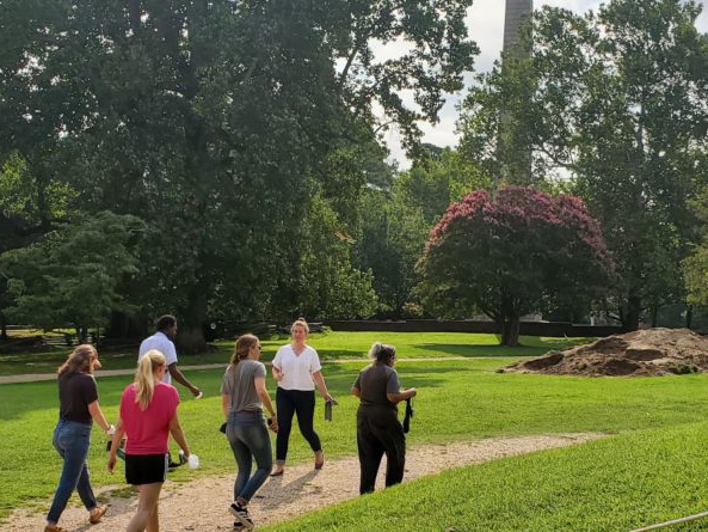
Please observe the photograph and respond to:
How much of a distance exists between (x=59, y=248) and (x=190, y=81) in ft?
27.1

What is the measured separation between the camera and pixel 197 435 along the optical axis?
51.8ft

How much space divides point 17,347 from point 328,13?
842 inches

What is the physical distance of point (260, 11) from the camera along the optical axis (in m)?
34.8

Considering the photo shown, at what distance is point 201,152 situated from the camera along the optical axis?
3608 centimetres

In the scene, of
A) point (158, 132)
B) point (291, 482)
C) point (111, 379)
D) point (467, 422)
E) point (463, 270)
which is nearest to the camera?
point (291, 482)

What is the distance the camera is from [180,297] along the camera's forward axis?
1420 inches

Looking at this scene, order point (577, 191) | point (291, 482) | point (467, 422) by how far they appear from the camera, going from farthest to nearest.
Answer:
point (577, 191), point (467, 422), point (291, 482)

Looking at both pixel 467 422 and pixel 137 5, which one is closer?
pixel 467 422

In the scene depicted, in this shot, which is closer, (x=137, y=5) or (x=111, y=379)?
(x=111, y=379)

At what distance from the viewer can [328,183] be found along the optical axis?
3884 cm

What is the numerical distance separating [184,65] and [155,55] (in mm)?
1685

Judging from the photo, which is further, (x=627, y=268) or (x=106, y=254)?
(x=627, y=268)

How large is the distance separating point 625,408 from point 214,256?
2003 cm

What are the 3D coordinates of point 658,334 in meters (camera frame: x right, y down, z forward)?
(8.74, 1.96, 30.69)

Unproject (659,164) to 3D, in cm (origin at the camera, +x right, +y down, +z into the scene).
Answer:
(1636, -544, 5719)

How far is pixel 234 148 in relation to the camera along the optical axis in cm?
3560

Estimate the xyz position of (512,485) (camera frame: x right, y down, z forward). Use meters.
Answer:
(1.45, 2.01, 9.69)

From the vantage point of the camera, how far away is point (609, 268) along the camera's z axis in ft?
167

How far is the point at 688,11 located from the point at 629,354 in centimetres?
3566

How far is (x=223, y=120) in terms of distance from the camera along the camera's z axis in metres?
34.2

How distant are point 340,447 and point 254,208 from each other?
2119 centimetres

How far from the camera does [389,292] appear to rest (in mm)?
71626
